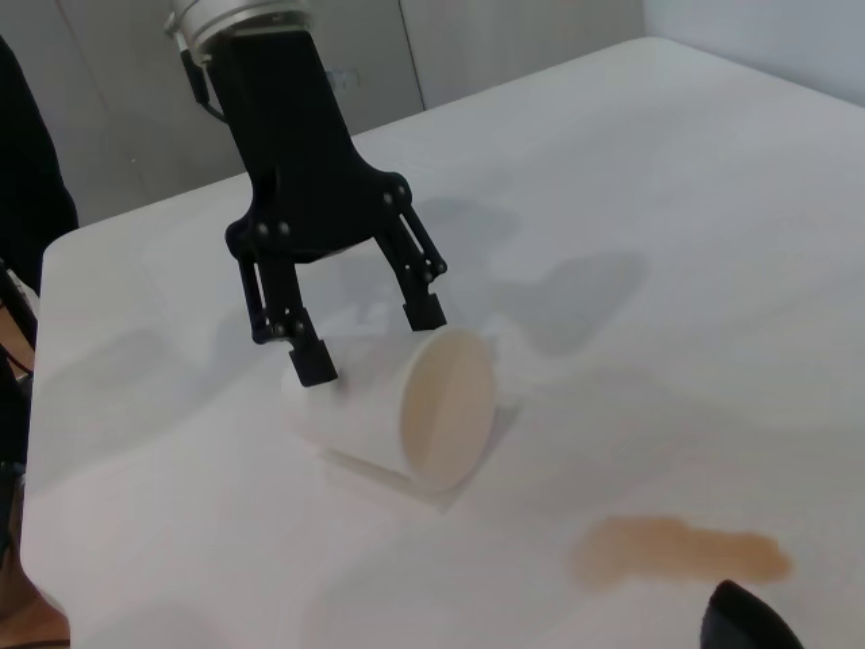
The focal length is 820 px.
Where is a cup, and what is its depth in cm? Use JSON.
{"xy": [407, 409], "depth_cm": 33.6}
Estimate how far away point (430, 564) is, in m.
0.339
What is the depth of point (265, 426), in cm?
42.9
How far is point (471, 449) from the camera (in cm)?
37.7
